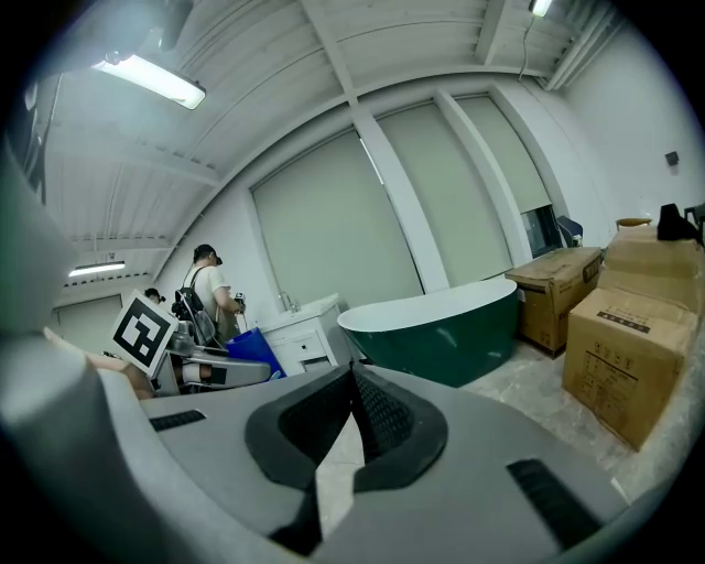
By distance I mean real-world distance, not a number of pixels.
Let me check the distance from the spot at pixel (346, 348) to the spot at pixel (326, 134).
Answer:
2.28m
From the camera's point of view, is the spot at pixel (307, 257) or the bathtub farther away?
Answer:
the spot at pixel (307, 257)
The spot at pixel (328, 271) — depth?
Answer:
1.72m
